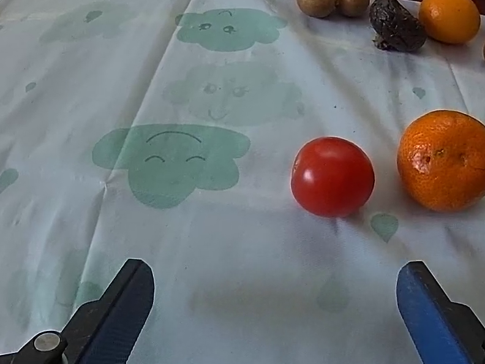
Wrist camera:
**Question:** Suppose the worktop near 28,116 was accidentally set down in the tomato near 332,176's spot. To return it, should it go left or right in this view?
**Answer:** Left

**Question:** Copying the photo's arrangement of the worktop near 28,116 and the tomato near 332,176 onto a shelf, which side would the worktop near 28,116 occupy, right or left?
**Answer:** Left

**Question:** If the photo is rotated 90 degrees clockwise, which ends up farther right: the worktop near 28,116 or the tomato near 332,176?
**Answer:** The worktop

